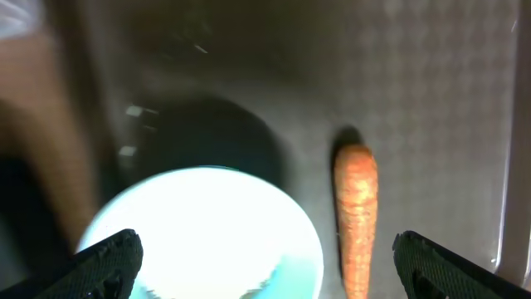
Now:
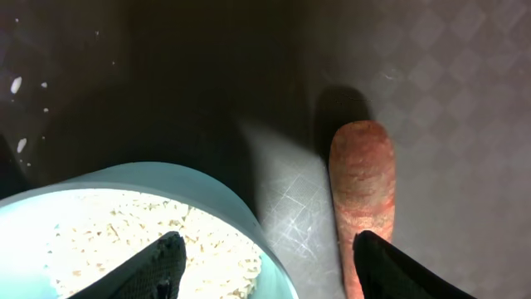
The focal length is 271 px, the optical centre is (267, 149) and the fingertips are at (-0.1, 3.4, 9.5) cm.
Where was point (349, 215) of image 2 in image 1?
[348, 206]
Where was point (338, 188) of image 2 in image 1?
[340, 188]
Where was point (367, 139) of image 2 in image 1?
[360, 155]
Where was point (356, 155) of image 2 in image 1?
[353, 165]
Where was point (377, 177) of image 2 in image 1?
[366, 180]
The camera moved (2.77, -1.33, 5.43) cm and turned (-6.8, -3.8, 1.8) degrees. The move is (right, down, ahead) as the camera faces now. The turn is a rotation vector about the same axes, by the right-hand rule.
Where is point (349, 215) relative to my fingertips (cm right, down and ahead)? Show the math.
In image 1: (348, 206)
Lens distortion: small
Without the rotation = (348, 206) rotated by (6.8, 3.8, -1.8) degrees = (368, 171)
Shift in y = 171 - 215 = -44 px
Pixels from centre = 171 - 149 = 22 px
Depth = (focal length * move down - pixels from centre * move ahead) / shift = (271 * (-1.33) - 22 * 5.43) / (-44) = (-360.43 - 119.46) / (-44) = -479.89 / (-44) = 10.9 cm
Right of the camera = (x - centre x) * depth / focal length = (349 - 267) * 10.9 / 271 = 3.3 cm
Down from the camera = (y - centre y) * depth / focal length = (215 - 149) * 10.9 / 271 = 2.7 cm
From the fingertips = (right, down, depth) - fingertips = (3.3, 2.7, 10.9) - (-0.1, 3.4, 9.5) = (3.4, -0.7, 1.4) cm
Is that point where the fingertips would close? no
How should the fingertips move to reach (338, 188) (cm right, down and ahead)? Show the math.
In image 1: (340, 188)
Lens distortion: small
Without the rotation = (340, 188) rotated by (6.8, 3.8, -1.8) degrees = (360, 153)
Shift in y = 153 - 188 = -35 px
Pixels from centre = 153 - 149 = 4 px
Depth = (focal length * move down - pixels from centre * move ahead) / shift = (271 * (-1.33) - 4 * 5.43) / (-35) = (-360.43 - 21.72) / (-35) = -382.15 / (-35) = 10.9 cm
Right of the camera = (x - centre x) * depth / focal length = (338 - 267) * 10.9 / 271 = 2.9 cm
Down from the camera = (y - centre y) * depth / focal length = (188 - 149) * 10.9 / 271 = 1.6 cm
From the fingertips = (right, down, depth) - fingertips = (2.9, 1.6, 10.9) - (-0.1, 3.4, 9.5) = (3.0, -1.8, 1.4) cm
Is that point where the fingertips would close? no
